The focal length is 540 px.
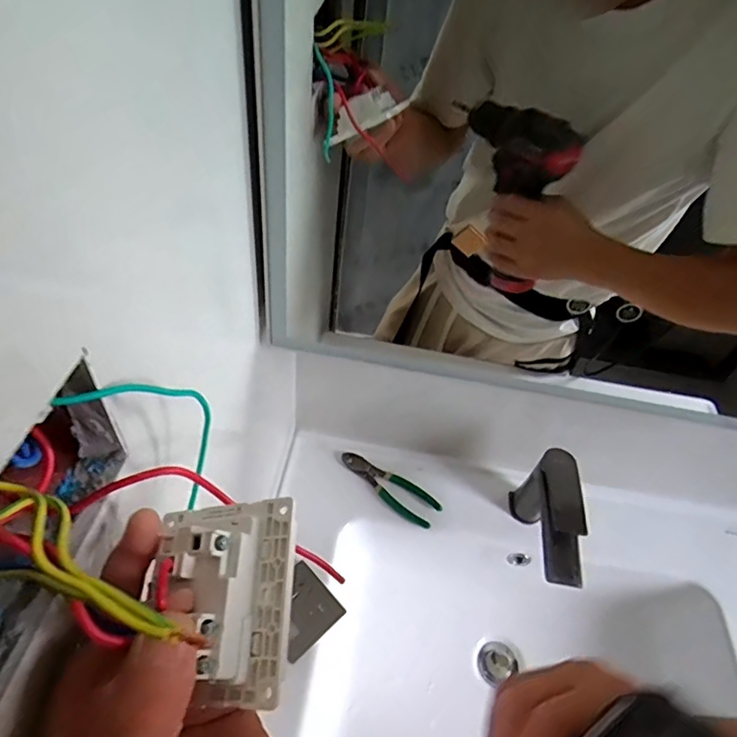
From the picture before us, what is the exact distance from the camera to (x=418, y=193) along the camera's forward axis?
1.539 m

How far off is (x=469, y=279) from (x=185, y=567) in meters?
0.747

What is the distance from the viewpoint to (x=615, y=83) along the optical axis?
2.135ft

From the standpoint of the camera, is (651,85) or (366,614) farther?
(366,614)

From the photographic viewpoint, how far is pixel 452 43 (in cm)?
70.4

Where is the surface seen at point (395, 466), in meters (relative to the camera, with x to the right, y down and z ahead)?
(0.040, 0.144, 0.800)

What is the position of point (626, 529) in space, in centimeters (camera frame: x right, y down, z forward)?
(37.9, 23.7, 79.9)

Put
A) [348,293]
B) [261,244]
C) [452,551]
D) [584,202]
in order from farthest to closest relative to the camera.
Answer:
[348,293], [584,202], [452,551], [261,244]

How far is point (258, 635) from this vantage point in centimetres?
22.4

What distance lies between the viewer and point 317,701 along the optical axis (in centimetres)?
68.4

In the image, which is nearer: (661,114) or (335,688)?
(661,114)

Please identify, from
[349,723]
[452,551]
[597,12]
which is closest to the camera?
[597,12]

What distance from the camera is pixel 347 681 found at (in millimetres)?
708

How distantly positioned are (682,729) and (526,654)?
1.954 feet

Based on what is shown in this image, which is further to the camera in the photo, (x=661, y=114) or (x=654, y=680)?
(x=654, y=680)

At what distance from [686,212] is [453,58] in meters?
0.375

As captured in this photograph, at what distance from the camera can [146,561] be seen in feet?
0.776

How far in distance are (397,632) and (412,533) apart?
0.437ft

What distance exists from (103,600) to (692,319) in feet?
2.335

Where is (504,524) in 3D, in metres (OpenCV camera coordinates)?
(0.192, 0.220, 0.765)

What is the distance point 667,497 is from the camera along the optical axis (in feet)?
2.628

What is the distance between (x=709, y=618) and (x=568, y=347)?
16.64 inches

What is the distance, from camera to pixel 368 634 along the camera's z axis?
2.423ft
